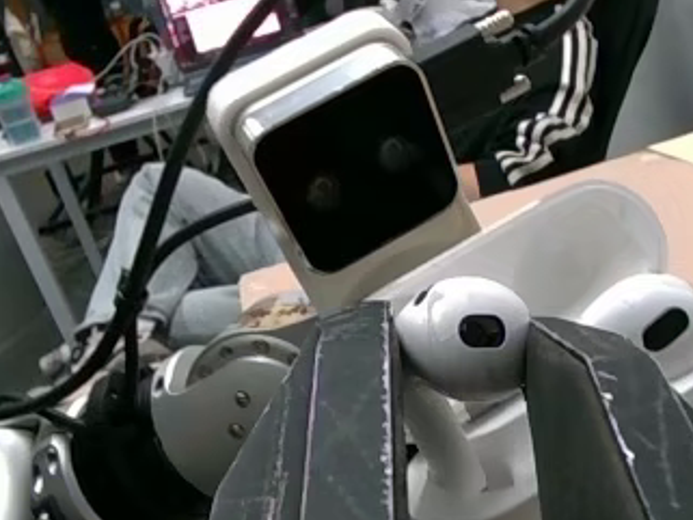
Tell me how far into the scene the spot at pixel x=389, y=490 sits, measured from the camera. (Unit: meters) Estimated at 0.063 m.
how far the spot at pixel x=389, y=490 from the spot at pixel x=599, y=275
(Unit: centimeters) Around 10.1 cm, point to point.
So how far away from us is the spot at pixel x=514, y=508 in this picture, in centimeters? Around 12.6 cm.
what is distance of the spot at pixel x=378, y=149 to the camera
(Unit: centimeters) It's 19.1 cm away.
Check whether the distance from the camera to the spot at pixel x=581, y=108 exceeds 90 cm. yep
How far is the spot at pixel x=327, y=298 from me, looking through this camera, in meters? That's 0.203 m.
